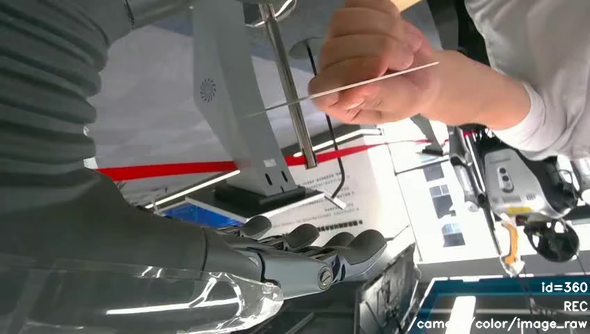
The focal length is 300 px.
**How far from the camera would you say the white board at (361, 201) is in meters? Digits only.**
5.7

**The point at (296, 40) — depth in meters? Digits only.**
2.2

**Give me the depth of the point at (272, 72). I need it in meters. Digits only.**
2.6

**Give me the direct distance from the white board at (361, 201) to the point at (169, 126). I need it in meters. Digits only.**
3.7

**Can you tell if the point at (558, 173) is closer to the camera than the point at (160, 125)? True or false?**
True.

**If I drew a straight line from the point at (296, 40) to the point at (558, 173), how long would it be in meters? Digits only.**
1.8

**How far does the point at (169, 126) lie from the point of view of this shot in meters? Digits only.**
3.2

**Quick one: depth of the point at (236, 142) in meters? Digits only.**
1.2

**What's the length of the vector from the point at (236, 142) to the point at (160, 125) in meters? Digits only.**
2.3

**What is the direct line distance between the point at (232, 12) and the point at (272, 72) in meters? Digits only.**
1.3

